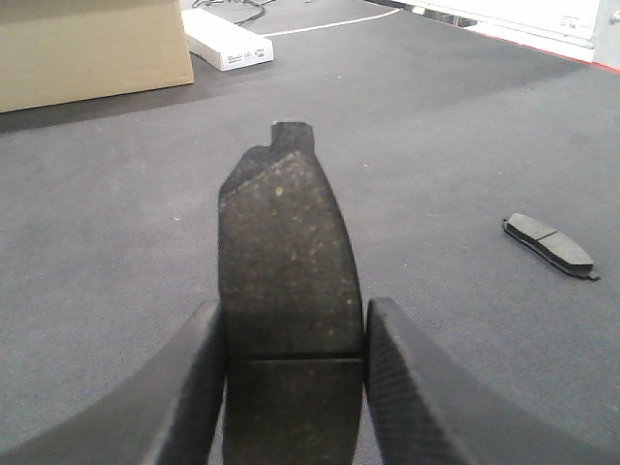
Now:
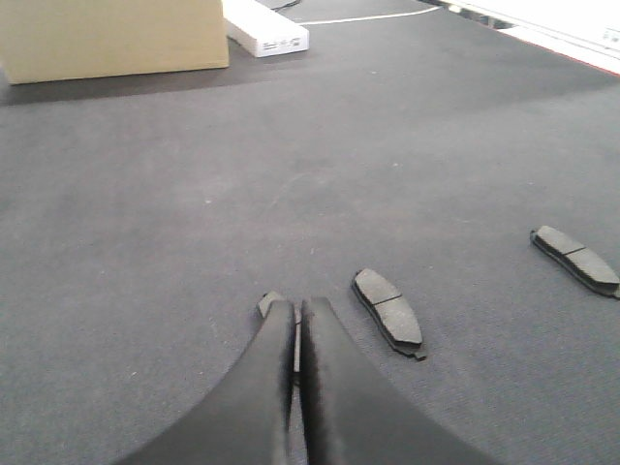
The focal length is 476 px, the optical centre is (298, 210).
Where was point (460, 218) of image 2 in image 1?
[432, 213]
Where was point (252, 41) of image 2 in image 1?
[216, 55]
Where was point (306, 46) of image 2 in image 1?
[271, 57]
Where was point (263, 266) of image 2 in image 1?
hidden
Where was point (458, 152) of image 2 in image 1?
[427, 148]
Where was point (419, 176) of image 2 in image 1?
[389, 175]
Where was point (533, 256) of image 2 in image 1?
[506, 244]
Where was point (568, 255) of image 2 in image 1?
[540, 240]
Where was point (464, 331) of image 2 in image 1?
[442, 327]
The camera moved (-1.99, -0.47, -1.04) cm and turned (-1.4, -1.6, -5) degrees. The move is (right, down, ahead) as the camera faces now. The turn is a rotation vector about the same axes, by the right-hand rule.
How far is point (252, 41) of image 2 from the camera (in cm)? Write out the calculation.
Same point in image 1: (216, 55)
Lens distortion: small
Without the rotation = (216, 55) rotated by (1.4, 1.6, 5) degrees = (243, 37)
Disparity in x = 243 - 252 = -9 px, too small to triangulate
Estimated depth ≈ 113.6 cm
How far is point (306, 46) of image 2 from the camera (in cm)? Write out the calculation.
Same point in image 1: (271, 57)
Lens distortion: small
Without the rotation = (271, 57) rotated by (1.4, 1.6, 5) degrees = (298, 43)
Disparity in x = 298 - 306 = -8 px, too small to triangulate
Estimated depth ≈ 116.8 cm
